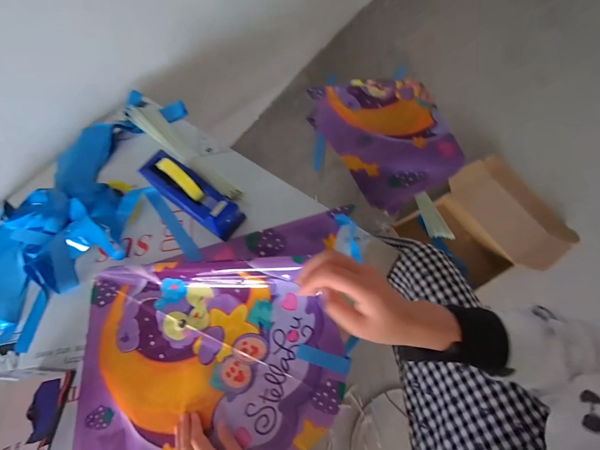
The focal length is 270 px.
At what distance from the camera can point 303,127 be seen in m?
1.284

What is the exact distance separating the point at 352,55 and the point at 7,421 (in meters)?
2.198

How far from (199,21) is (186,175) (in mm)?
910

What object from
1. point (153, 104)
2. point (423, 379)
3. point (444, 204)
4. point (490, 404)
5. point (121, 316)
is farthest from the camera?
point (444, 204)

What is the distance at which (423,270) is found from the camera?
0.471 m

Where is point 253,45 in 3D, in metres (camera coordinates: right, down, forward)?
(-0.207, -0.797, 1.192)

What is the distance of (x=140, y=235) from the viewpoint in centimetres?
59.2

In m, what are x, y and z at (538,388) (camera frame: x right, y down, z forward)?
(0.257, 0.176, 0.288)

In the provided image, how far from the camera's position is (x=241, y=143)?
1.201 meters

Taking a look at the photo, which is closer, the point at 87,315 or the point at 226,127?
the point at 87,315

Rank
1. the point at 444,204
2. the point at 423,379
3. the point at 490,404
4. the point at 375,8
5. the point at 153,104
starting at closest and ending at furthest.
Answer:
1. the point at 490,404
2. the point at 423,379
3. the point at 153,104
4. the point at 444,204
5. the point at 375,8

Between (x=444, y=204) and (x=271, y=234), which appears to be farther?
(x=444, y=204)

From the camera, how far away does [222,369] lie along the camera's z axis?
1.551ft

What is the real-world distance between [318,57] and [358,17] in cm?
59.7

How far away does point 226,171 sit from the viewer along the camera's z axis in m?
0.614

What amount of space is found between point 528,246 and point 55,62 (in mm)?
2009

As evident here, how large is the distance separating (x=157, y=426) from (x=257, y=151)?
98.0cm

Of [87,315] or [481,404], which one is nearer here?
[481,404]

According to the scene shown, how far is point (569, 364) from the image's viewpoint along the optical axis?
26.5 centimetres

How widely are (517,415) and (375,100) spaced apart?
730 millimetres

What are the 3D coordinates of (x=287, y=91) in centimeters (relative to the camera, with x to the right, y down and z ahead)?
(-6.2, -66.4, 133.0)

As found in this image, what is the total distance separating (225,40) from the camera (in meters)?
1.122

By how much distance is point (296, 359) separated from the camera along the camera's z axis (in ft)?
1.554
